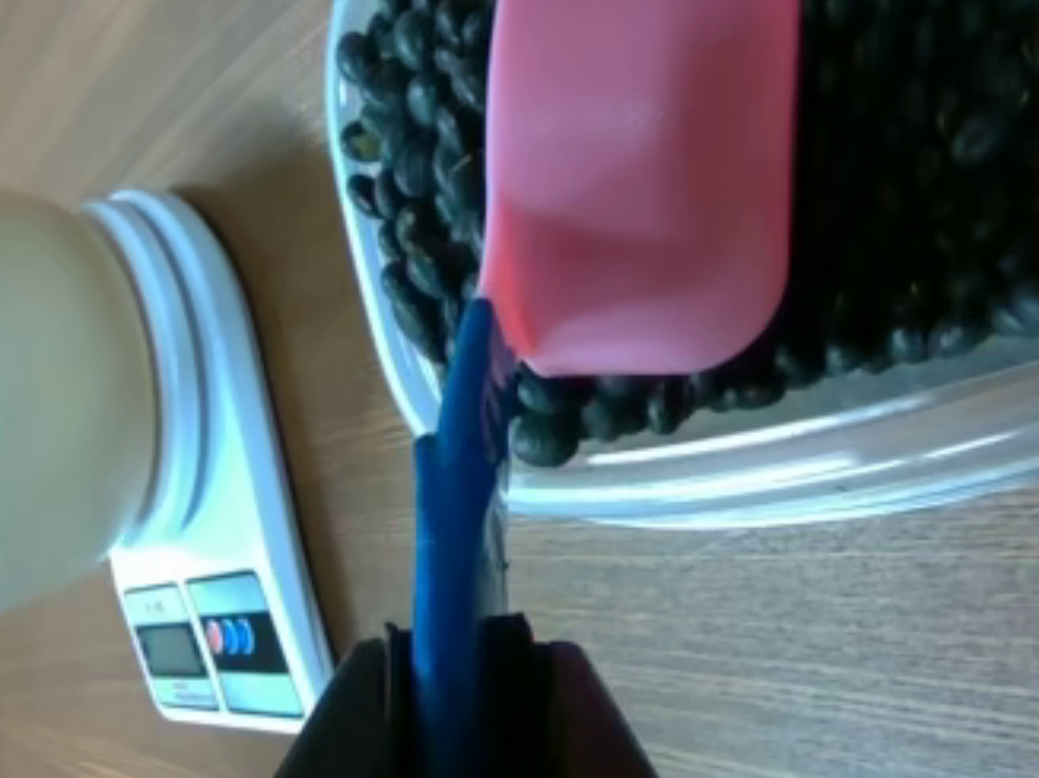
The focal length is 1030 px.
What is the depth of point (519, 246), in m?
0.126
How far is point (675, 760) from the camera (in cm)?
25.1
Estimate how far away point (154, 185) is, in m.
0.445
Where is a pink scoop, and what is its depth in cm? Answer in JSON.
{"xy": [646, 20], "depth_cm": 12.4}
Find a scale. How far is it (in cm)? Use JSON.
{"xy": [208, 560], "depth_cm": 38.8}
